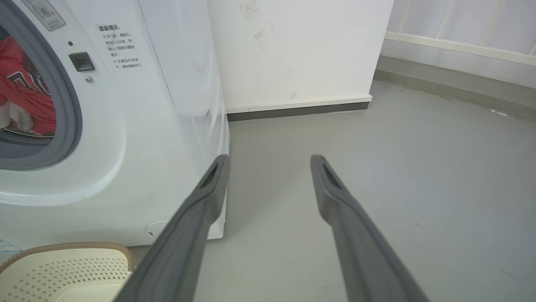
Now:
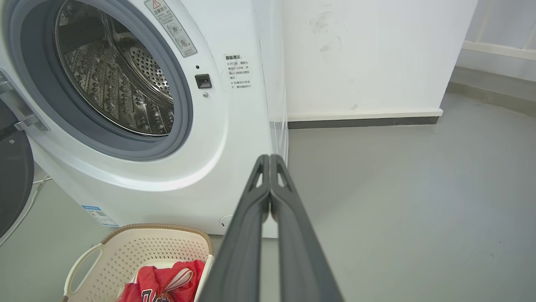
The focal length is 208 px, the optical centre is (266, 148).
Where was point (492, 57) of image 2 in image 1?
[412, 47]
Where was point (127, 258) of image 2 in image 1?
[34, 288]
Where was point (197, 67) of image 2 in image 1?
[69, 43]
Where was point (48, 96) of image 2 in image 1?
out of view
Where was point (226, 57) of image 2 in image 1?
[99, 27]
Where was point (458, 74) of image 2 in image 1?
[385, 63]
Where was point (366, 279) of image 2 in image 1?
[308, 266]
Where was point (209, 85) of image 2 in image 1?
[91, 67]
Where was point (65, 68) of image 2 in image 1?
out of view
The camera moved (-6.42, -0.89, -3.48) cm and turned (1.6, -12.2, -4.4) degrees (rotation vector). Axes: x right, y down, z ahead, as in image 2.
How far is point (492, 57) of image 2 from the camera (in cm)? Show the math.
Match in image 1: (412, 47)
Lens distortion: too large to triangulate
Depth ≈ 110.7 cm
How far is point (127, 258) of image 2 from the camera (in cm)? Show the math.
Match in image 1: (34, 288)
Lens distortion: too large to triangulate
Depth ≈ 55.4 cm
